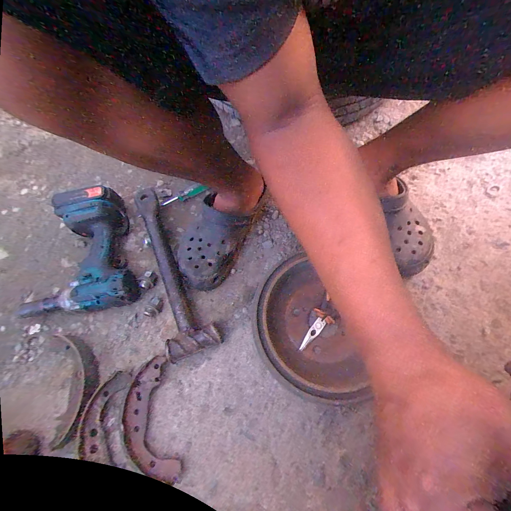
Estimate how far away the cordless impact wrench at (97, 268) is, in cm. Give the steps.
Edges: (80, 188), (80, 311)
Real span across the line of sight ≈ 23.5 cm
Apparent span = 311 - 188 = 123 px
Focal length ≈ 260 px
Depth = focal length * real span / apparent span = 260 * 23.5 / 123 = 49.7 cm
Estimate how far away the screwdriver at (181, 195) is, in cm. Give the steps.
Edges: (160, 205), (205, 186)
Real span across the line of sight ≈ 10.7 cm
Apparent span = sqrt((205 - 160)^2 + (205 - 186)^2) = 49 px
Depth = focal length * real span / apparent span = 260 * 10.7 / 49 = 56.8 cm
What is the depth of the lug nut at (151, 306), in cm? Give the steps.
Edges: (153, 297), (153, 317)
Real span across the line of sight ≈ 3.8 cm
Apparent span = 317 - 297 = 20 px
Depth = focal length * real span / apparent span = 260 * 3.8 / 20 = 49.4 cm
